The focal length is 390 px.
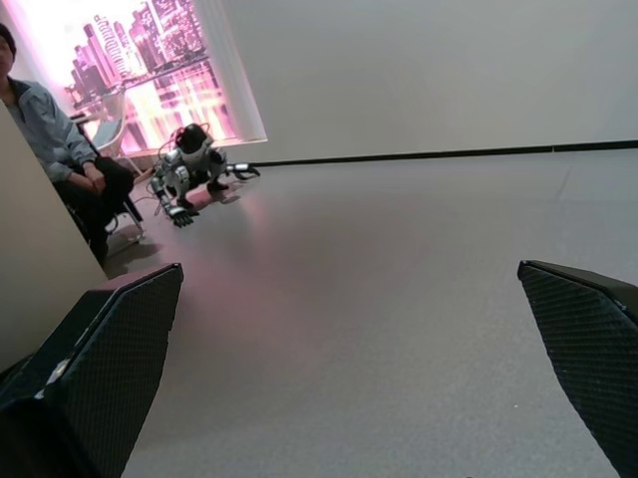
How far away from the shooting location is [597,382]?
8.1cm

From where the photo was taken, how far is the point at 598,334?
0.080 metres

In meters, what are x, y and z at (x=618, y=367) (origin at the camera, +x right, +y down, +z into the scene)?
(0.059, 0.026, 0.076)

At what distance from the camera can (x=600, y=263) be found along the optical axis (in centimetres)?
95.6

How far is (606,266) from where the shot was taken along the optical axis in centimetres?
94.0

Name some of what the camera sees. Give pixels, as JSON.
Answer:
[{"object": "seated person", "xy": [61, 158]}]

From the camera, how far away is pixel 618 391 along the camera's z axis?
76mm

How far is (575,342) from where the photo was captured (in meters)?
0.088

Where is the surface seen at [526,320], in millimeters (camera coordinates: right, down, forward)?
(469, 185, 867)

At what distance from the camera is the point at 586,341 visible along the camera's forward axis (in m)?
0.084

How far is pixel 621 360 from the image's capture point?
0.246 feet
